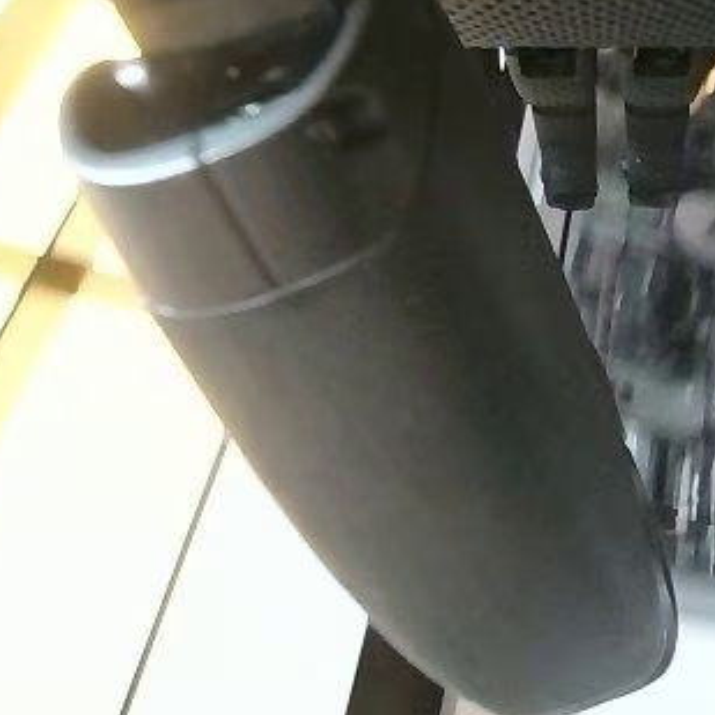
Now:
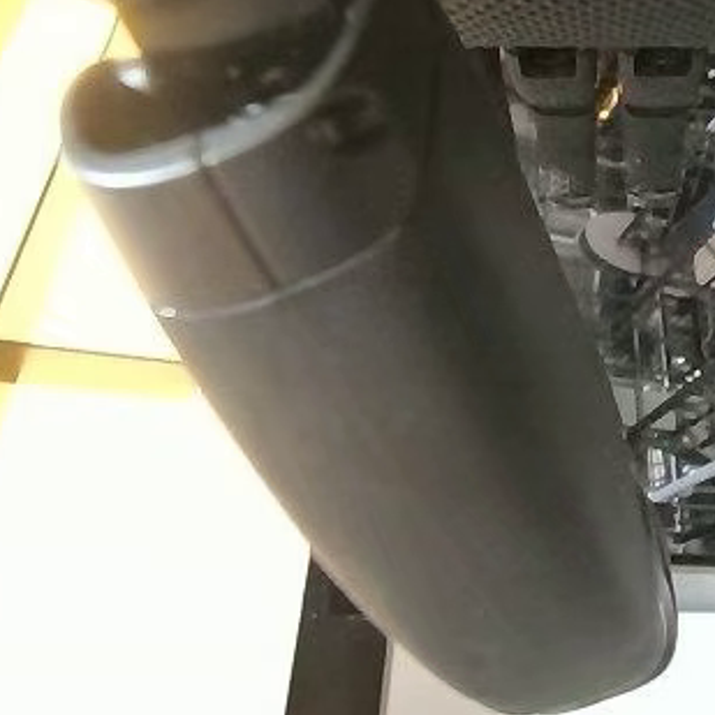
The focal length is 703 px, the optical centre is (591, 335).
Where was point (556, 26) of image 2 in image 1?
on the gripper
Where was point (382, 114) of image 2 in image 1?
on the gripper
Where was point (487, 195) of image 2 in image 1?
on the gripper
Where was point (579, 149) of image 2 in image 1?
on the gripper
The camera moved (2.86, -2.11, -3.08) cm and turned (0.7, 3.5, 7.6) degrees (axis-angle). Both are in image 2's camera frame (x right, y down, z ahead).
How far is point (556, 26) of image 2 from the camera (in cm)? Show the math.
Match in image 1: it moves with the camera, so can't triangulate
Estimated depth ≈ 7.0 cm
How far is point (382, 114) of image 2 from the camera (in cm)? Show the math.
Match in image 1: it moves with the camera, so can't triangulate
Estimated depth ≈ 4.5 cm
